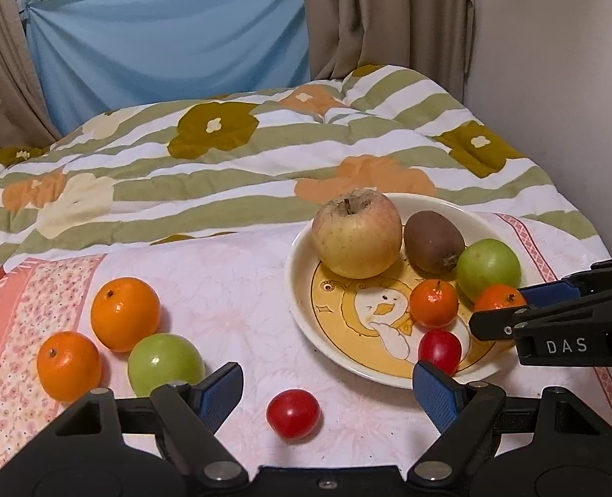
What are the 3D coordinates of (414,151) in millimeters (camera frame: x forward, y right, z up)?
(755, 237, 220)

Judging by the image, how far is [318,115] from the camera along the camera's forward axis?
0.95m

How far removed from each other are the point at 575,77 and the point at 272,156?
0.85m

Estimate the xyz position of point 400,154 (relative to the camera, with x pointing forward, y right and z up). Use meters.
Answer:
(0.757, 0.207, 0.213)

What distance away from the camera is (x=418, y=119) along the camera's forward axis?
941 mm

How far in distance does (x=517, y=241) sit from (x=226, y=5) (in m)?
1.34

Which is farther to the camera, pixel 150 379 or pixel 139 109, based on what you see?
pixel 139 109

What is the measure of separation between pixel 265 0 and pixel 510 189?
1.13 metres

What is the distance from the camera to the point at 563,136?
2.615 feet

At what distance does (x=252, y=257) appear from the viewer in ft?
1.07

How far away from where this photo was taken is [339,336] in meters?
0.25

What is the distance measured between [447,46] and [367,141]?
776 mm

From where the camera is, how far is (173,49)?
1193 millimetres

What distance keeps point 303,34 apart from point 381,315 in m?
1.35

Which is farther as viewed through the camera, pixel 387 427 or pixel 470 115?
pixel 470 115

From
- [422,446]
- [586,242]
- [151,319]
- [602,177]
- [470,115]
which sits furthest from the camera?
[470,115]

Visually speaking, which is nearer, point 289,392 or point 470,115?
point 289,392

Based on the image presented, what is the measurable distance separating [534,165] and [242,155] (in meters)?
0.67

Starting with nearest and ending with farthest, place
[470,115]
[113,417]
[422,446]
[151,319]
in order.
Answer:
[113,417]
[422,446]
[151,319]
[470,115]

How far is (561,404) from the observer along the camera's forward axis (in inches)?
2.89

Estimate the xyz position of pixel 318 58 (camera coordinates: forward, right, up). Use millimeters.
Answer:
(1184, 36, 705)

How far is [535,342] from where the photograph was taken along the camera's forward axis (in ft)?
0.42

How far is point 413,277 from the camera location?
0.951ft
